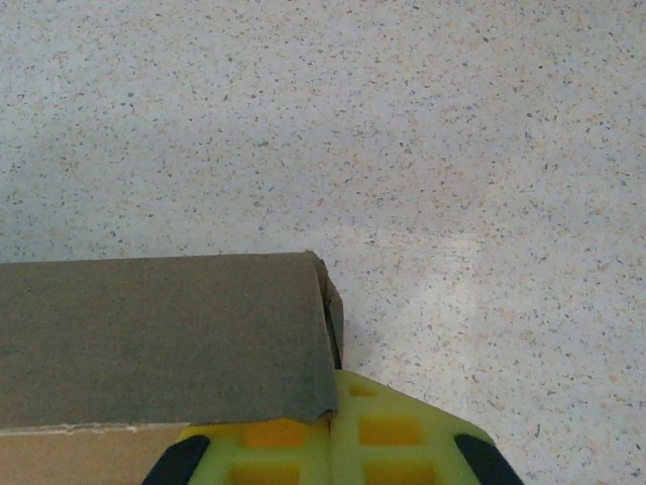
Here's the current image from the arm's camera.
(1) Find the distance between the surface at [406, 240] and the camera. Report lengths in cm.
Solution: The surface at [406, 240] has a depth from the camera of 26.2 centimetres.
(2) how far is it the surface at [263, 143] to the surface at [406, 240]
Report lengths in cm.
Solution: As the crow flies, the surface at [263, 143] to the surface at [406, 240] is 12.0 centimetres.
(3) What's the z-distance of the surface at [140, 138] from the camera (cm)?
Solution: The surface at [140, 138] lies at roughly 28.3 centimetres from the camera.
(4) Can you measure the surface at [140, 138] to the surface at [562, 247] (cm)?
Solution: Going straight from the surface at [140, 138] to the surface at [562, 247] covers 30.0 centimetres.
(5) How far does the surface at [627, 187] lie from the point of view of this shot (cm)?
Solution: From the lens, the surface at [627, 187] is about 26.4 centimetres away.
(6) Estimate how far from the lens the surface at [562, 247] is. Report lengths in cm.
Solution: The surface at [562, 247] sits 25.8 centimetres from the camera.
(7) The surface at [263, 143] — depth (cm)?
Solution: From the lens, the surface at [263, 143] is about 27.9 centimetres away.
